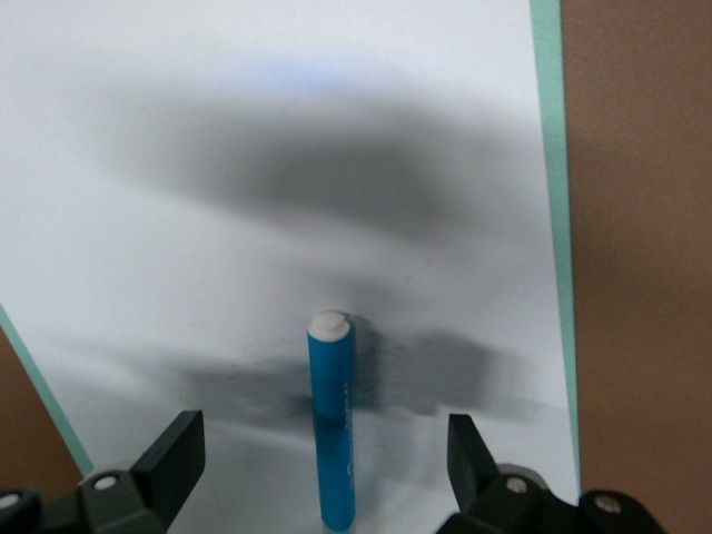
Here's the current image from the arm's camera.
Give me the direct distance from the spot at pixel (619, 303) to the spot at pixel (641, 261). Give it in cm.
Around 1.7 cm.
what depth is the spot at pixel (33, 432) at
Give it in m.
Around 0.191 m.
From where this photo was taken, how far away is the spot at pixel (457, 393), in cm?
Around 17.3 cm.
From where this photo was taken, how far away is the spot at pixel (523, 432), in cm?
Around 17.9 cm.
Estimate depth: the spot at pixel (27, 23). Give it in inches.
Around 5.2 in.
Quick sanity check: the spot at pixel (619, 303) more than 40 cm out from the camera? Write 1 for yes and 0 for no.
0
